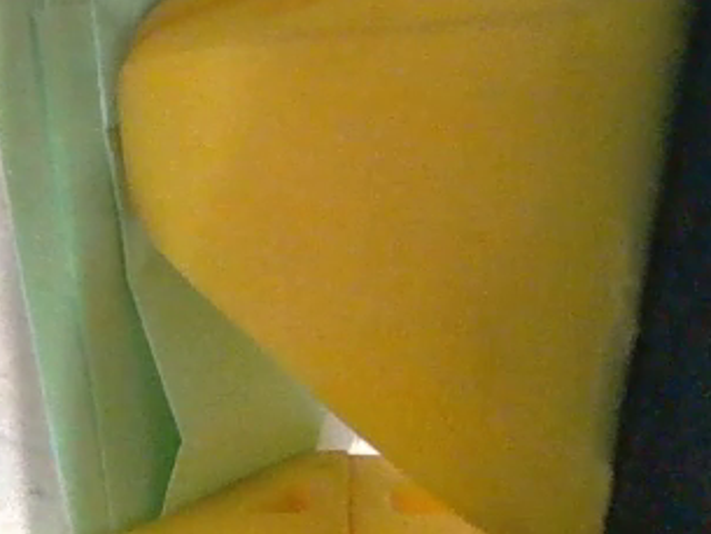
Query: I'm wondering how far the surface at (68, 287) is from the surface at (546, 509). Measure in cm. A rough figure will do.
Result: 4 cm
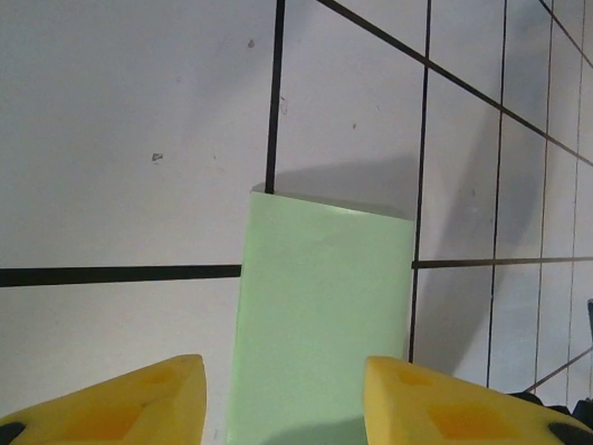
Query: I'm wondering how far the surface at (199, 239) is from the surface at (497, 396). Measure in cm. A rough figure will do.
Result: 8 cm
